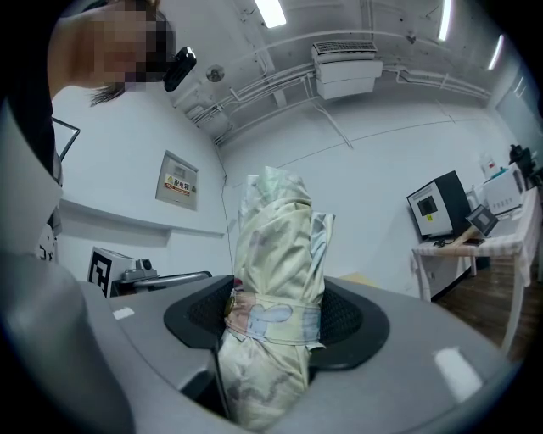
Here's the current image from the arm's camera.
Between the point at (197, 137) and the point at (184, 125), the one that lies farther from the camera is the point at (197, 137).
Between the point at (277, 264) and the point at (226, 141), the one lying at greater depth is the point at (226, 141).
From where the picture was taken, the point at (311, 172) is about 142 centimeters away.
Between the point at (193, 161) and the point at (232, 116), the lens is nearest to the point at (193, 161).
